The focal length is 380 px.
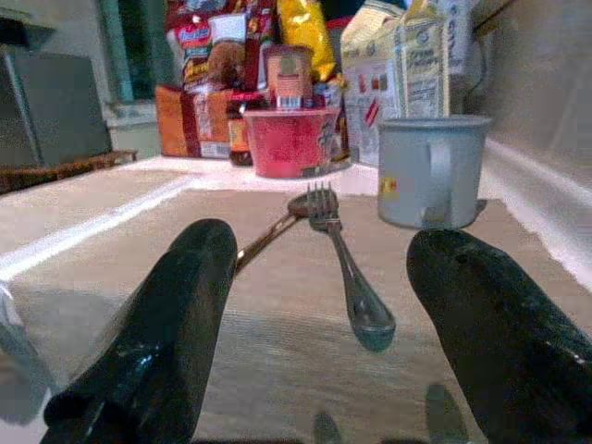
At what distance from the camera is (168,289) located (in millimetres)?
68

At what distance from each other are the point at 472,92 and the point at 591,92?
33.4 centimetres

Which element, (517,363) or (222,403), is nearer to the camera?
(517,363)

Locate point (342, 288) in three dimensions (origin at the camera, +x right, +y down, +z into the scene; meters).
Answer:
(0.025, 0.039, 0.203)

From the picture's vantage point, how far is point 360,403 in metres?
0.18

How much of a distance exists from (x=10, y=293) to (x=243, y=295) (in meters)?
0.15

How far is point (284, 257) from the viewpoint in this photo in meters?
0.24

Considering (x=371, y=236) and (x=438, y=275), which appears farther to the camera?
(x=371, y=236)

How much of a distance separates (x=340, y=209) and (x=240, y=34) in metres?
0.36

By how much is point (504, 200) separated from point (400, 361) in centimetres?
22.7

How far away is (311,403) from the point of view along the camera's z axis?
0.19 metres

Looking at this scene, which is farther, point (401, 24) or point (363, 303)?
point (401, 24)

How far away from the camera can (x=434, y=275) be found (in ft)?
0.30

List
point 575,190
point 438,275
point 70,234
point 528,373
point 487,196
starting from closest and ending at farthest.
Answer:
point 528,373 < point 438,275 < point 575,190 < point 70,234 < point 487,196

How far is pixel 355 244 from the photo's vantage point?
0.841ft

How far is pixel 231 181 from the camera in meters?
0.47

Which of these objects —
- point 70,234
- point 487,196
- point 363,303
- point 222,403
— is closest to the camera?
point 363,303

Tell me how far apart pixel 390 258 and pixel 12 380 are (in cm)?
27.6

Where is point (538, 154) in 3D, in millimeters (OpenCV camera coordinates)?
(215, -54, 329)

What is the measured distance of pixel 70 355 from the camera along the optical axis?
232mm

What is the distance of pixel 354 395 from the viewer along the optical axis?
7.19 inches

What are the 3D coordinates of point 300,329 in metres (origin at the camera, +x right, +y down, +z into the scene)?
(0.001, 0.055, 0.179)

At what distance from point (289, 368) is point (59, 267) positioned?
0.17m
